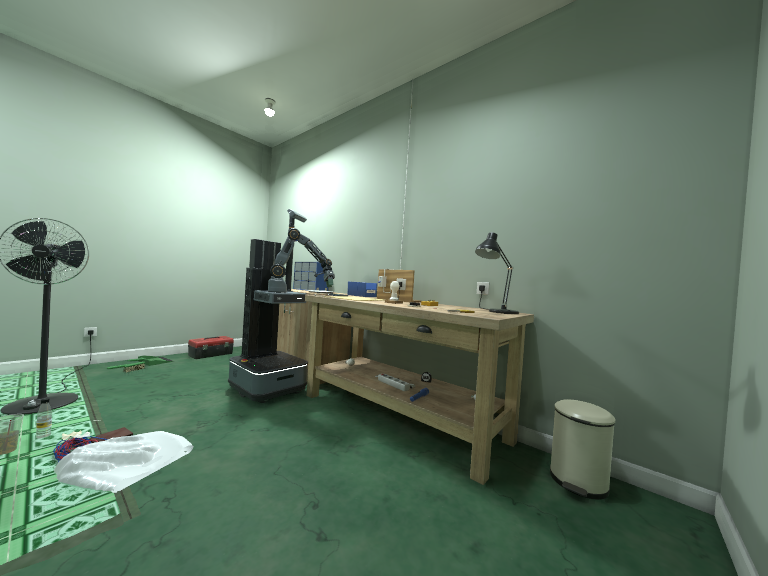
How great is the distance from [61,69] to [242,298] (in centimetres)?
253.2

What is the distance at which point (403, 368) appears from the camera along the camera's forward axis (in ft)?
7.920

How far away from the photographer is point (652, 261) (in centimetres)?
145.2

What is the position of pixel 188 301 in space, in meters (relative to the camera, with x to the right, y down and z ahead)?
(-2.207, 0.152, 3.284)

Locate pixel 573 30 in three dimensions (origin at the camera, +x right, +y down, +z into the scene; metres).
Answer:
(1.108, -1.505, 1.700)

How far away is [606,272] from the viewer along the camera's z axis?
5.147 feet

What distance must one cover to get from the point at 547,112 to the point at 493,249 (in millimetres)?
993

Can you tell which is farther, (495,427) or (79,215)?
(79,215)

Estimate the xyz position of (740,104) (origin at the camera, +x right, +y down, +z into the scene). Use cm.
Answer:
(157.2, -80.9, 128.3)

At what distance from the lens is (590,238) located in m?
1.619

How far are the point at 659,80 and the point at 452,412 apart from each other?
199.8cm

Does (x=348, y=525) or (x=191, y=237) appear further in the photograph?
(x=191, y=237)

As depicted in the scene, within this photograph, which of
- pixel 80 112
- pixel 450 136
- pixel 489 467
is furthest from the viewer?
pixel 80 112

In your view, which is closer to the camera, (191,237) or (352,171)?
(352,171)

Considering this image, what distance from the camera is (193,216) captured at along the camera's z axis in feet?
10.729

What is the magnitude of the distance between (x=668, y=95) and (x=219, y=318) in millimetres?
4218

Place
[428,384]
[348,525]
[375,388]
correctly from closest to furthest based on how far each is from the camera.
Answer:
[348,525], [375,388], [428,384]

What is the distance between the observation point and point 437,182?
2.257 m

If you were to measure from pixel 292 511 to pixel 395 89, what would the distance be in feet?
9.904

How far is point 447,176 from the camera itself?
2203 millimetres

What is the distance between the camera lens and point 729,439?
123.4 centimetres

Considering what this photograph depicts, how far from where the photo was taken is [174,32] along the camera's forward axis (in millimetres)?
2116

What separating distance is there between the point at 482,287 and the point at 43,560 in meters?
2.201
